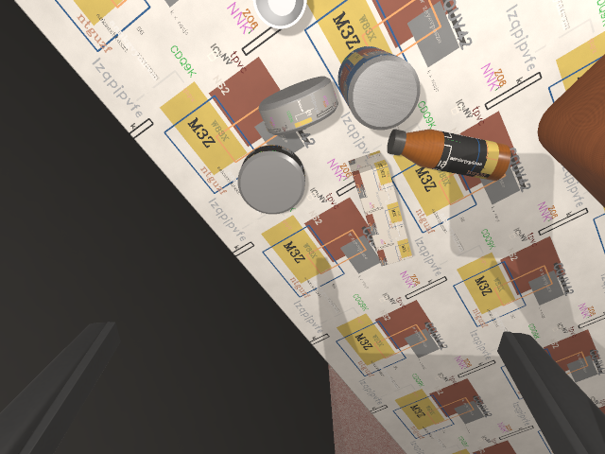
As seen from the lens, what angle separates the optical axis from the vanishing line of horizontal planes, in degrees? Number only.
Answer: 62
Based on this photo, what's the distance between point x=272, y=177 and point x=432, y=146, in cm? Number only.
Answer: 19.3
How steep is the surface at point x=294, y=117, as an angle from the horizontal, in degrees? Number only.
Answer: 7
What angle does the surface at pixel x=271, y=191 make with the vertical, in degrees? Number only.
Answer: 90
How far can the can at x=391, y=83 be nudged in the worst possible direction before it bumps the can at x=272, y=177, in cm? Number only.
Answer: 9.2
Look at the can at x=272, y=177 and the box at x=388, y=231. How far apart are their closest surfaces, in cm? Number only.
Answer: 5.8
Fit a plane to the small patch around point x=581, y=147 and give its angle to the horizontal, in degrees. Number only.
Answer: 90
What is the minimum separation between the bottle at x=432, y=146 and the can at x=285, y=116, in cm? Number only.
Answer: 7.9
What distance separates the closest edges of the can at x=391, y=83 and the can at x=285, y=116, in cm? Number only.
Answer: 0.7
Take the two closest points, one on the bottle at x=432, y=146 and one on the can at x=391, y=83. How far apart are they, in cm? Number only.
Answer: 3.4
